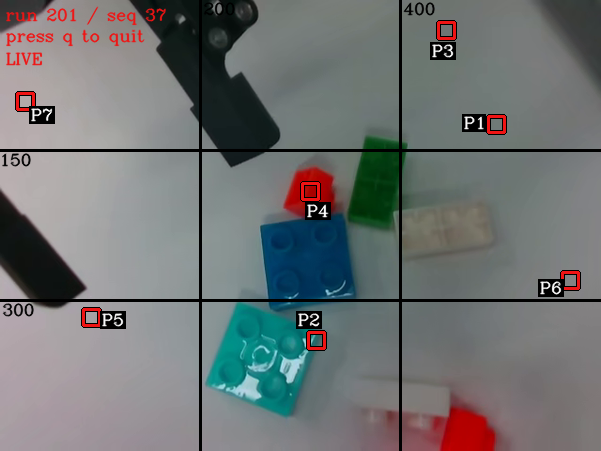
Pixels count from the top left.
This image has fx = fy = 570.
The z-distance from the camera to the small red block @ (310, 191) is 8.1 inches.
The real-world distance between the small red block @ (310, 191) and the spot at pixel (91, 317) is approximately 3.7 inches.
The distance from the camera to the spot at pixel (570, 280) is 7.9 inches.
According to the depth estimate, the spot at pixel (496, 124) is 8.6 inches from the camera.
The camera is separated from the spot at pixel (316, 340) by 8.0 inches.
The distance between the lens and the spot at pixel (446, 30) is 9.1 inches.
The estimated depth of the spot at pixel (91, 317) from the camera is 8.5 inches.
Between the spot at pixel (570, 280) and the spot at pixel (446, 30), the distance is 4.3 inches.
